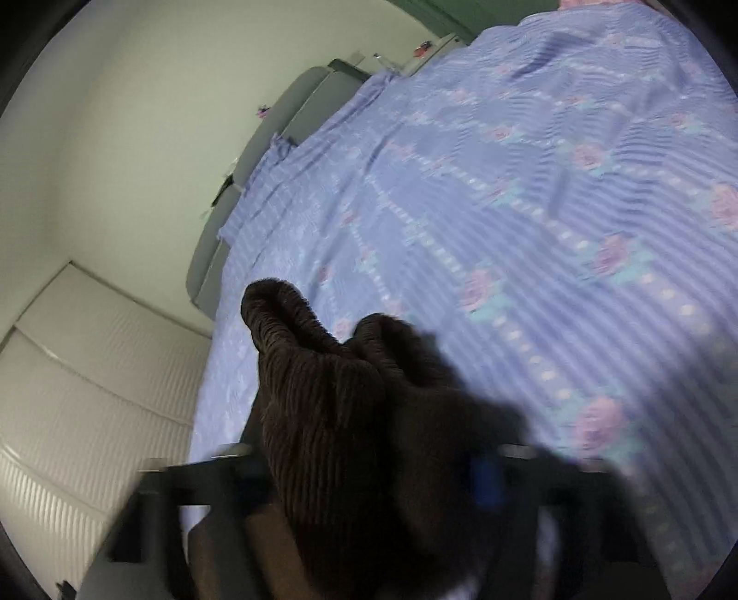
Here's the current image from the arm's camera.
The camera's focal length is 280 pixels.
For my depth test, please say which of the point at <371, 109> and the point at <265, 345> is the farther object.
point at <371, 109>
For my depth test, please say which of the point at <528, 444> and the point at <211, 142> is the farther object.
point at <211, 142>
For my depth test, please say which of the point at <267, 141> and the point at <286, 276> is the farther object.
point at <267, 141>
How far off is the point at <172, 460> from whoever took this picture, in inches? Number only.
49.3
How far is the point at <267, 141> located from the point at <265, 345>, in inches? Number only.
59.4
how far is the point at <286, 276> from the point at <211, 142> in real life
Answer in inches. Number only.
63.0
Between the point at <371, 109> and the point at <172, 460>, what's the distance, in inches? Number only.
78.6
